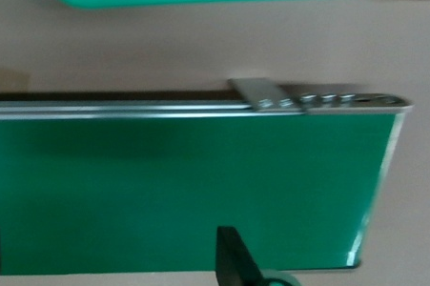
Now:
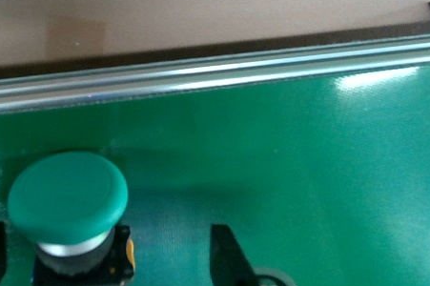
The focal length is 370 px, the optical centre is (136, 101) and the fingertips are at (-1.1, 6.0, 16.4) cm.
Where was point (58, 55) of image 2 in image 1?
[2, 89]
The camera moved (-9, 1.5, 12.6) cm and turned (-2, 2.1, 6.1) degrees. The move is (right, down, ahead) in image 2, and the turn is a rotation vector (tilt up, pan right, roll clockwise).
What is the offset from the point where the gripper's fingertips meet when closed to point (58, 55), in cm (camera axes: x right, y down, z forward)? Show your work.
In image 1: (2, 89)
Lens distortion: small
Without the rotation = (2, 89) rotated by (2, -2.1, -6.1) degrees = (-15, 91)
Shift in x = -15 - 58 = -73 px
Pixels from centre = -15 - 136 = -151 px
Depth = (focal length × move right - pixels from centre × move ahead) / shift = (370 × (-9) - (-151) × 12.6) / (-73) = (-3330 - (-1902.6)) / (-73) = -1427.4 / (-73) = 19.6 cm
Right of the camera = (x - centre x) × depth / focal length = (58 - 136) × 19.6 / 370 = -4.1 cm
Down from the camera = (y - centre y) × depth / focal length = (55 - 101) × 19.6 / 370 = -2.4 cm
From the fingertips = (right, down, depth) - fingertips = (-4.1, -2.4, 19.6) - (-1.1, 6.0, 16.4) = (-3.0, -8.4, 3.2) cm
If I closed now, would that point be between the fingertips? no
